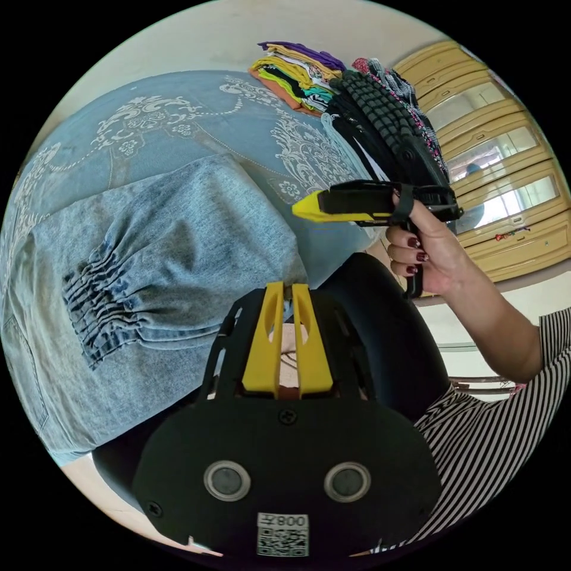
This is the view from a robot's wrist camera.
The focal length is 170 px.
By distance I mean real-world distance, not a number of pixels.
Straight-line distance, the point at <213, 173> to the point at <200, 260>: 12.4 cm.
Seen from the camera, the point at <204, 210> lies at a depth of 17.8 cm.
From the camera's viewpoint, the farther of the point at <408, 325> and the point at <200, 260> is the point at <408, 325>.
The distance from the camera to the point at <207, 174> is 17.8 cm.
